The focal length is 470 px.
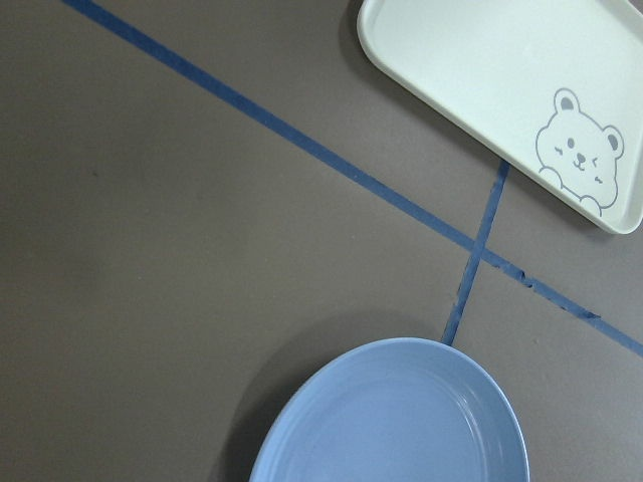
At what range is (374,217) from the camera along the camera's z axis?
1.063 feet

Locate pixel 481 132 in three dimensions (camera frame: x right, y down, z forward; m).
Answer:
(0.122, -0.085, 0.356)

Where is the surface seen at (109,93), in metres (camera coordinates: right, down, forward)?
(-0.121, -0.085, 0.266)

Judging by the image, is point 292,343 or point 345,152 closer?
point 292,343

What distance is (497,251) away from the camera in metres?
0.36

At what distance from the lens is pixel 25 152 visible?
24.6 centimetres

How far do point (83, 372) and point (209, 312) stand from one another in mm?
71

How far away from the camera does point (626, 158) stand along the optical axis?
0.43 meters

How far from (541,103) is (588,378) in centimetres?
23.2

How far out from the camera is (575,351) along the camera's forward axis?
384 mm

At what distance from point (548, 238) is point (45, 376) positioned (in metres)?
0.37

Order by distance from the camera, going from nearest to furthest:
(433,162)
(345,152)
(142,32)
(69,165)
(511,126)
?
(69,165)
(142,32)
(345,152)
(433,162)
(511,126)

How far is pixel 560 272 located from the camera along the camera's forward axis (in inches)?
15.22

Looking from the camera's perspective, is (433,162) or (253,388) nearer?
(253,388)

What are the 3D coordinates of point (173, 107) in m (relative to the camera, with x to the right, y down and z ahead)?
(-0.089, -0.081, 0.278)

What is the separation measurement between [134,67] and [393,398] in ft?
0.86

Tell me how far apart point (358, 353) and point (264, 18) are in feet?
0.74

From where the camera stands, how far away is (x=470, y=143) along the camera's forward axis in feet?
1.19

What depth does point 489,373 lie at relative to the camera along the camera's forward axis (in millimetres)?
349

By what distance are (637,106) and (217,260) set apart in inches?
16.58

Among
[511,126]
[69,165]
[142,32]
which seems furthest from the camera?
[511,126]

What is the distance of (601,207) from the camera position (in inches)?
16.13

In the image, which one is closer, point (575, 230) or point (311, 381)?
point (311, 381)
